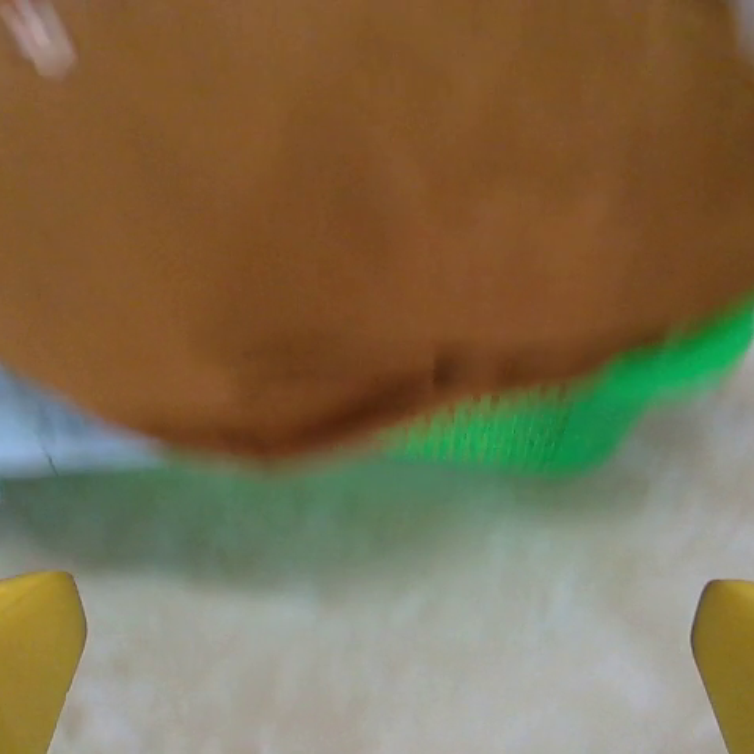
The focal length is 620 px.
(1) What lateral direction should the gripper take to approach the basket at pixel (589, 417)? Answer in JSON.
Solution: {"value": "right"}
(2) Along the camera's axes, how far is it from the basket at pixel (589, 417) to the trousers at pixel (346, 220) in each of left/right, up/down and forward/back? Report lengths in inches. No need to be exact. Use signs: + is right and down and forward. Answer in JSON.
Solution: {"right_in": -4, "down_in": -2, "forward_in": -2}
